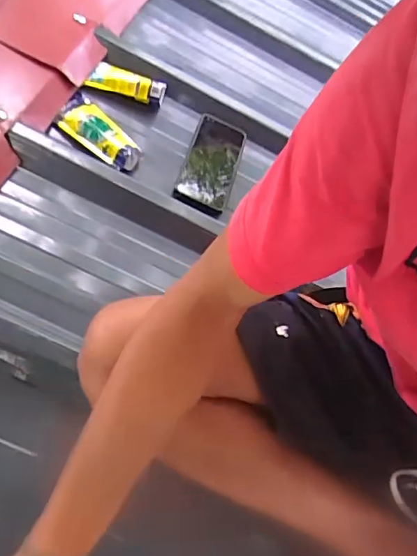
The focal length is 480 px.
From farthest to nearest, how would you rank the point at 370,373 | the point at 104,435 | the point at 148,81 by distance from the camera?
the point at 148,81
the point at 370,373
the point at 104,435

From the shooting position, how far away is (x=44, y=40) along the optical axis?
70.8 cm

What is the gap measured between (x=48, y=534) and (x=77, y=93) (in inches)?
23.53

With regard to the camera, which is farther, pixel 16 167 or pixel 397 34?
pixel 16 167

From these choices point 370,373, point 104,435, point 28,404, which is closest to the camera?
point 104,435

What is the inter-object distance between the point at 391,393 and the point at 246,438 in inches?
7.82

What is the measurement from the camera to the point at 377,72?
22.3 centimetres

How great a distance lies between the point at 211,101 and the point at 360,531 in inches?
25.37

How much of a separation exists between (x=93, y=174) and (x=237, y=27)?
0.507 m

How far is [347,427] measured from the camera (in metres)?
0.558

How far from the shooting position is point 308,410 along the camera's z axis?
0.558m

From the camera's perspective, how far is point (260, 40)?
3.153ft

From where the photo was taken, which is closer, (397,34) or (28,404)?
(397,34)

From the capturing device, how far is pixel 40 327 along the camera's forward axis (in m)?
0.518

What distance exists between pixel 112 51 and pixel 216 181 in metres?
0.273

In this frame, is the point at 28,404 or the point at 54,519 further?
the point at 28,404

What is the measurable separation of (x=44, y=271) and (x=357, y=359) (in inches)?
14.99

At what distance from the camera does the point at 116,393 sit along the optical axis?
0.350m

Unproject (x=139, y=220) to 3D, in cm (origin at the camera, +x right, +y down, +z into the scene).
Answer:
(-9.4, -7.7, 64.5)

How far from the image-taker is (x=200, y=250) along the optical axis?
2.147ft

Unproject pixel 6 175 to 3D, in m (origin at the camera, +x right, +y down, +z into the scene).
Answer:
(-0.265, -0.135, 0.625)

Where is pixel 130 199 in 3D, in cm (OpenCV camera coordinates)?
(-10.6, -10.6, 64.6)

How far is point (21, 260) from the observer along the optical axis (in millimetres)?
568
